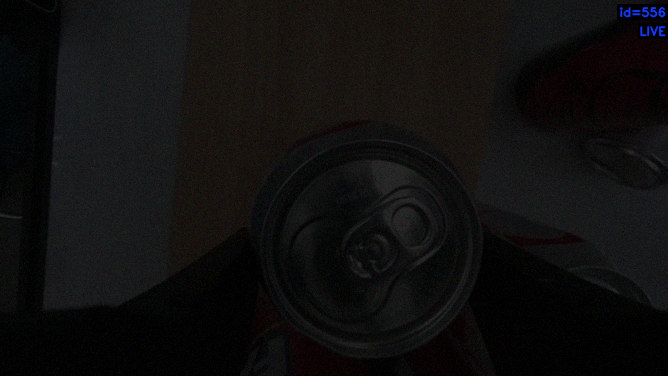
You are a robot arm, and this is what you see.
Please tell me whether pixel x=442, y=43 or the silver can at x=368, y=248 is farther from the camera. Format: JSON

{"answer": "pixel x=442, y=43"}

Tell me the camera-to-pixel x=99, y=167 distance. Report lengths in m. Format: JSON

{"answer_m": 0.254}

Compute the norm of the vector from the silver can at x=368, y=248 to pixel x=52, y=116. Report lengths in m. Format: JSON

{"answer_m": 0.279}

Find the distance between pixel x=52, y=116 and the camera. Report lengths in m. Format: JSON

{"answer_m": 0.248}

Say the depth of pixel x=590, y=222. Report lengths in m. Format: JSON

{"answer_m": 0.283}

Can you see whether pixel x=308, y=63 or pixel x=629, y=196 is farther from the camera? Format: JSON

{"answer": "pixel x=629, y=196"}

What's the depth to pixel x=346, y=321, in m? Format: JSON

{"answer_m": 0.087}

